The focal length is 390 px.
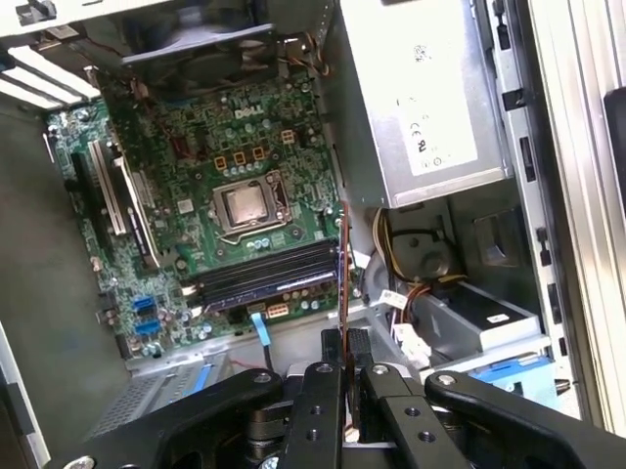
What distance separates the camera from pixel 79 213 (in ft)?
1.179

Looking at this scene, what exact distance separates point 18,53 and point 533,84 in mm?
315

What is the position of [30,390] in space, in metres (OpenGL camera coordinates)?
(-0.187, -0.100, -0.252)

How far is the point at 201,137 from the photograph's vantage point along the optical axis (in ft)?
1.184

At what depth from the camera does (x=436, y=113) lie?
23.3cm

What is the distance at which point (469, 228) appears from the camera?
360 mm

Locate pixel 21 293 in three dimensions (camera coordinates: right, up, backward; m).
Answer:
(-0.206, -0.039, -0.268)

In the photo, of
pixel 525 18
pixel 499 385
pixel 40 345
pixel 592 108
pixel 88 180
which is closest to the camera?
pixel 525 18

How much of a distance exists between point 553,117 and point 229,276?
0.936 ft

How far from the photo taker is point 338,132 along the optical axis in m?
0.344

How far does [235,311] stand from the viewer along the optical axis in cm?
37.6

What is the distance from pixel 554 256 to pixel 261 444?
0.699 feet

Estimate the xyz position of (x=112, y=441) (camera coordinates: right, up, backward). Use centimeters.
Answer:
(-4.4, -4.5, -8.4)

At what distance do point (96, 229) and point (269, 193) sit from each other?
0.539 ft

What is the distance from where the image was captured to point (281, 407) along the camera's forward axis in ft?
0.367

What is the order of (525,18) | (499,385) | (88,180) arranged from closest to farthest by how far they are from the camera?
1. (525,18)
2. (499,385)
3. (88,180)

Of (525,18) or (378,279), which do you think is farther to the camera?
(378,279)

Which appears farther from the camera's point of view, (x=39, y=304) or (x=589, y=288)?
(x=39, y=304)

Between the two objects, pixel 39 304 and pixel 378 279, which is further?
pixel 378 279

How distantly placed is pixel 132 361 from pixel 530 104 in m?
0.400

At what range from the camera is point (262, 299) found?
0.372 metres

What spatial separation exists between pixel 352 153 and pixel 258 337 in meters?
0.213

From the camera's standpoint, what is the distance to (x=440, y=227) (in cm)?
39.6
